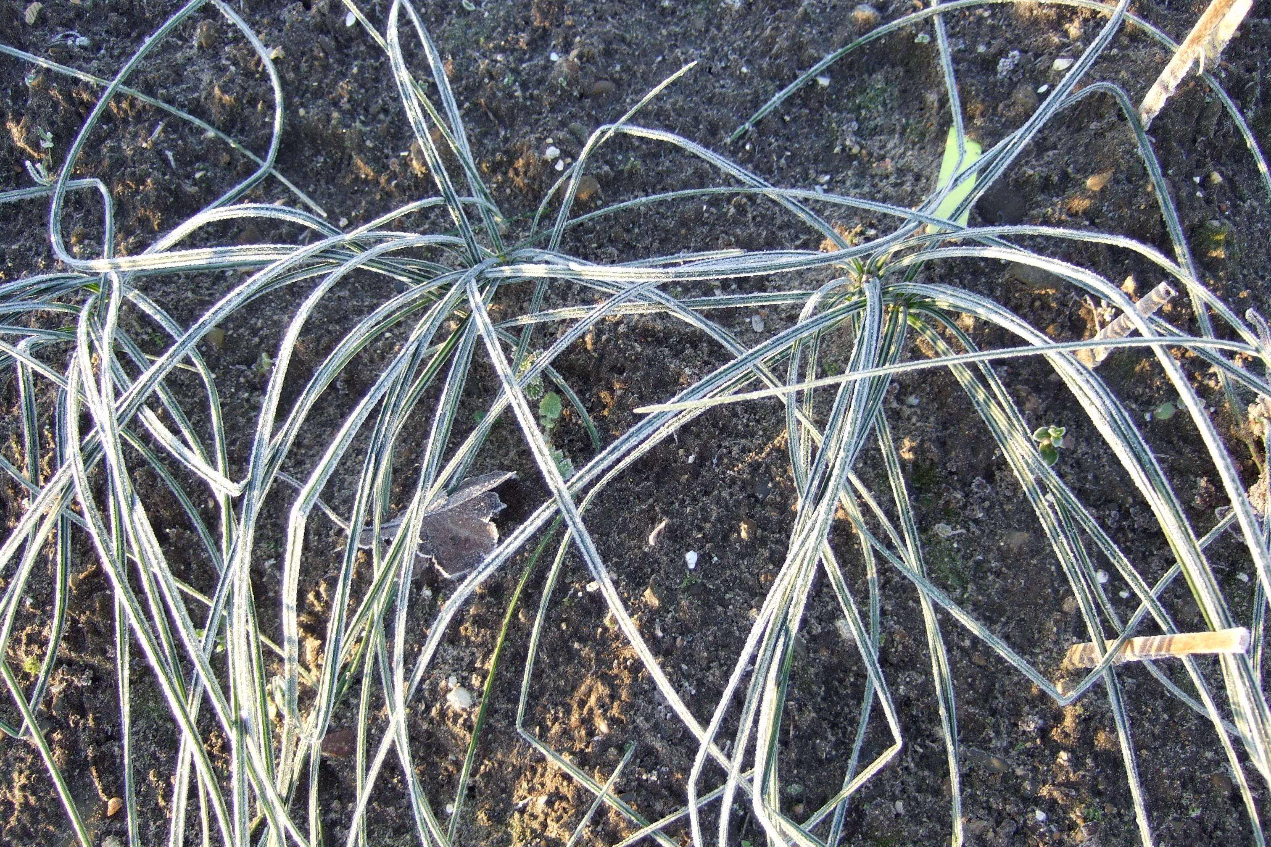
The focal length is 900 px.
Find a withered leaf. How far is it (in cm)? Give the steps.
Location: (454, 527)
Opposite edges: (364, 546), (515, 475)
Size in pixels = sqrt((515 - 364)**2 + (546 - 475)**2) = 167 px
Actual size ~ 6.9 cm
Distance from the camera = focal length * actual size / size in pixels = 900 * 6.9 / 167 = 37.2 cm
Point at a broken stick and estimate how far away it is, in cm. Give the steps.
Location: (1162, 646)
Opposite edges: (1064, 657), (1248, 637)
Size in pixels = sqrt((1248 - 1064)**2 + (657 - 637)**2) = 185 px
Actual size ~ 5.7 cm
Distance from the camera = focal length * actual size / size in pixels = 900 * 5.7 / 185 = 27.7 cm
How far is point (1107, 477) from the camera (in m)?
0.357
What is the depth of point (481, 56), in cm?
43.1
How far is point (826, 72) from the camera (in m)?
0.424
